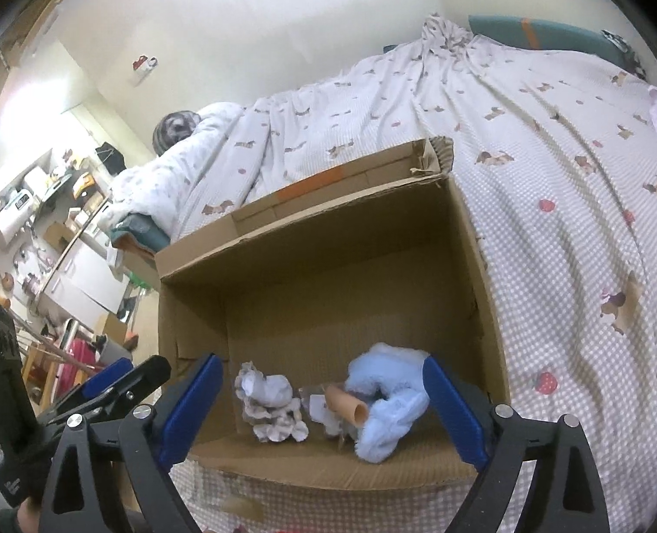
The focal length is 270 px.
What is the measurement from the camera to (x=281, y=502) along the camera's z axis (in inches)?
7.18

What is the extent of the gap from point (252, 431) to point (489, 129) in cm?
61.1

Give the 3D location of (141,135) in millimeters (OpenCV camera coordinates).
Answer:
(-1277, -930, 1352)

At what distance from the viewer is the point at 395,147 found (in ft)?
1.028

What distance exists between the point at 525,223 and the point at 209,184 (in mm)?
707

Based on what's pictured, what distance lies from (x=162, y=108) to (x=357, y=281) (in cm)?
181.2

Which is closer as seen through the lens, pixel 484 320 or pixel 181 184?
pixel 484 320

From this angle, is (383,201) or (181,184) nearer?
(383,201)

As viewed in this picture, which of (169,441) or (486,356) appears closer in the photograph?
(169,441)

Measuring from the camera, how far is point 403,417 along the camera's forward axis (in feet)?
0.528

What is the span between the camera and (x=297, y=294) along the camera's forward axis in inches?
11.41

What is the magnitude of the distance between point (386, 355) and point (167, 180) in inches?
28.04

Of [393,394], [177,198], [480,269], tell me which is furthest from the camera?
[177,198]

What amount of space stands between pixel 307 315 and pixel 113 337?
222.8cm

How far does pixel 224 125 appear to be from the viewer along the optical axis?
98.4 centimetres

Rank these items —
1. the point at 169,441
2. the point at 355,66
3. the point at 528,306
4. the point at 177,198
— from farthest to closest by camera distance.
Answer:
the point at 355,66, the point at 177,198, the point at 528,306, the point at 169,441

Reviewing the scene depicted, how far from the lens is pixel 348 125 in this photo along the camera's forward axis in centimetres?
63.0

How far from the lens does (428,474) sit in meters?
0.118

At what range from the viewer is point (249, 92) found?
4.349 feet

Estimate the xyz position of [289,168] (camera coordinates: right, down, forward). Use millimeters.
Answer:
(-99, -251, 645)

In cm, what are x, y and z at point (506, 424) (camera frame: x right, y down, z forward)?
(5.6, 4.8, 5.9)

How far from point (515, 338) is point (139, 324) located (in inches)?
88.35

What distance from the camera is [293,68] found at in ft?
4.095
